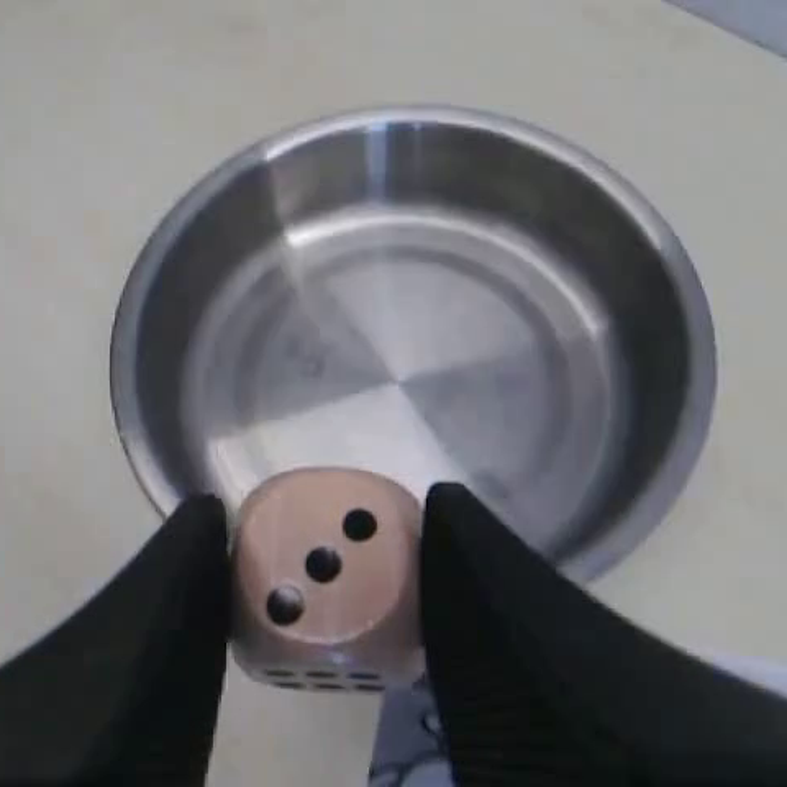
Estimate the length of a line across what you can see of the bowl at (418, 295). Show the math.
Actual size: about 17.9 cm
Opposite edges: (127, 281), (715, 374)
Size in pixels = sqrt((715 - 127)^2 + (374 - 281)^2) = 595 px
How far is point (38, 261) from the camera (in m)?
0.33
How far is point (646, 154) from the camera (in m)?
0.32
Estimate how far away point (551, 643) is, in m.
0.07
